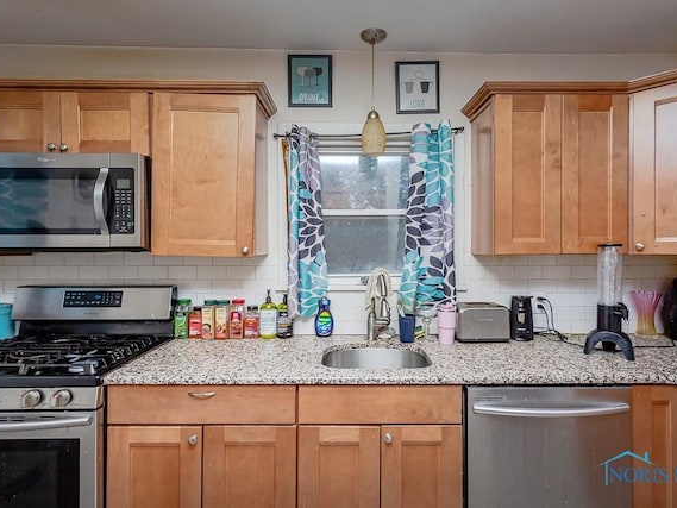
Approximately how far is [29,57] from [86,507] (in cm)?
225

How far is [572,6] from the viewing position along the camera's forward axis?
5.58 feet

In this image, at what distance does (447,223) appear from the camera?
2.05m

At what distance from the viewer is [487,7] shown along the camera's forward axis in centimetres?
172

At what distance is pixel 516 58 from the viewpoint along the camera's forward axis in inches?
83.5

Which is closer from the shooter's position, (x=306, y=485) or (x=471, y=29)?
(x=306, y=485)

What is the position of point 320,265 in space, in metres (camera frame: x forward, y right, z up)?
(2.08, -0.09, -0.06)

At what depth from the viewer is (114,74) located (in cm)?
214

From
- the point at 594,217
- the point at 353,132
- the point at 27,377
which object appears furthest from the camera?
the point at 353,132

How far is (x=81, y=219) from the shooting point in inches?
69.2

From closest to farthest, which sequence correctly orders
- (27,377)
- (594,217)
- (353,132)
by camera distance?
(27,377) < (594,217) < (353,132)

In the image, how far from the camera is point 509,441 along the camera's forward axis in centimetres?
140

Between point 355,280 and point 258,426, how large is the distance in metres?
0.94

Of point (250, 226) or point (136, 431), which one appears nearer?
point (136, 431)

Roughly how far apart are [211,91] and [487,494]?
6.68ft

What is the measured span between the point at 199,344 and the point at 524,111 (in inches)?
75.8

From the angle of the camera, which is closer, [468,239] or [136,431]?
[136,431]

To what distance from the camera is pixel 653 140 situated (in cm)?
170

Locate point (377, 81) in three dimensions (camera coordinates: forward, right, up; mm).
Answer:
(2123, 220, 957)

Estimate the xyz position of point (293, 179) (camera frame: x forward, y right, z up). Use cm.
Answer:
(206, -24, 40)

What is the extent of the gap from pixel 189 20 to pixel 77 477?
6.53ft

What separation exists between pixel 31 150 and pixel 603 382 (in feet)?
8.64

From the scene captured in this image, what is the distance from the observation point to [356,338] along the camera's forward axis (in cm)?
206
